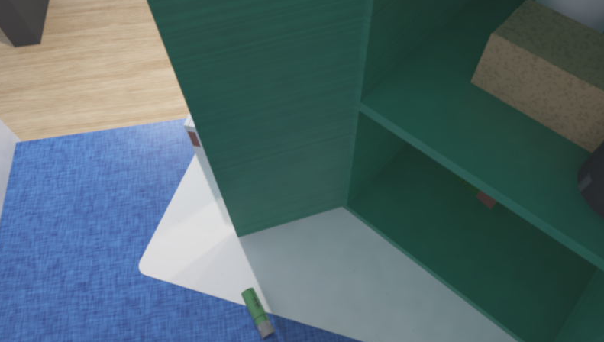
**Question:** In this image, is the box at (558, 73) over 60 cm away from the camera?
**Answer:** no

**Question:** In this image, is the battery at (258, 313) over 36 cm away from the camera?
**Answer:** yes

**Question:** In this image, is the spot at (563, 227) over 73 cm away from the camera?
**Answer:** no

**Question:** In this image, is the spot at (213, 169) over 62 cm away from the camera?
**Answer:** no

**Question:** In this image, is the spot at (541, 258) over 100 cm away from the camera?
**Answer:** no

